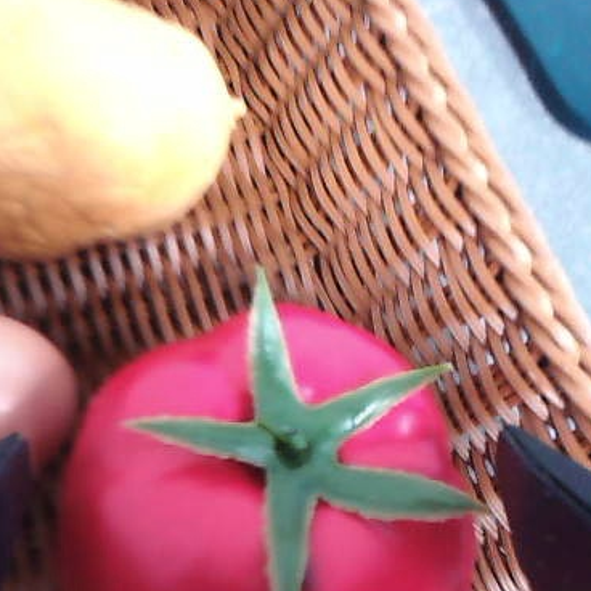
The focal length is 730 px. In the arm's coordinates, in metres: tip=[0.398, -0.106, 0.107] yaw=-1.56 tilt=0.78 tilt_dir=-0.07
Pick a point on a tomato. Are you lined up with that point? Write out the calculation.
Tomato: at (267, 529)
Spot straight below the gripper: (271, 450)
Gap right in the image ≈ -0.001 m
Gap up in the image ≈ -0.013 m
Image right, in the arm's axes = (cos(yaw), sin(yaw)) = (cos(-1.56), sin(-1.56)) = (0.011, -1.000)
Image up, in the arm's axes = (-sin(yaw), cos(yaw)) = (1.000, 0.011)
Move = gap right × image right + gap up × image up = -0.001 × (0.011, -1.000) + (-0.013) × (1.000, 0.011) = (-0.013, 0.001) m
Goal = tip + move = (0.398, -0.106) + (-0.013, 0.001) = (0.385, -0.105) m
Distance to move = √((-0.013)² + 0.001²) = 0.013 m
Lined up (within 0.02 m)? 0.013 < 0.02, so yes
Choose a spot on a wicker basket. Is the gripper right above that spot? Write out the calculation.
Wicker basket: at (431, 196)
Spot straight below the gripper: (271, 450)
Gap right in the image ≈ 0.040 m
Gap up in the image ≈ 0.064 m
Image right, in the arm's axes = (cos(yaw), sin(yaw)) = (cos(-1.56), sin(-1.56)) = (0.011, -1.000)
Image up, in the arm's axes = (-sin(yaw), cos(yaw)) = (1.000, 0.011)
Move = gap right × image right + gap up × image up = 0.040 × (0.011, -1.000) + 0.064 × (1.000, 0.011) = (0.064, -0.039) m
Goal = tip + move = (0.398, -0.106) + (0.064, -0.039) = (0.462, -0.145) m
Distance to move = √(0.064² + (-0.039)²) = 0.075 m
Lined up (within 0.02 m)? 0.075 ≥ 0.02, so no
